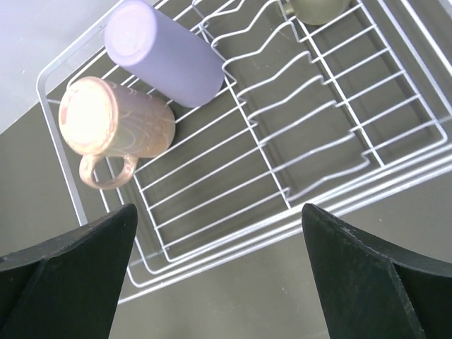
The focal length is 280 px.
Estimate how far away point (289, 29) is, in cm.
34.7
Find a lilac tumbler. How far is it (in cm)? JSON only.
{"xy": [148, 44], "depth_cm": 24.5}
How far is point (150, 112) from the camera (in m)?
0.331
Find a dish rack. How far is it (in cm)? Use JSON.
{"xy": [328, 116], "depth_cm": 32.8}
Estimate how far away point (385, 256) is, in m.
0.078
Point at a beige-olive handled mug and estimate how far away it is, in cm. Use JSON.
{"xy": [107, 119], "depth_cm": 28.0}
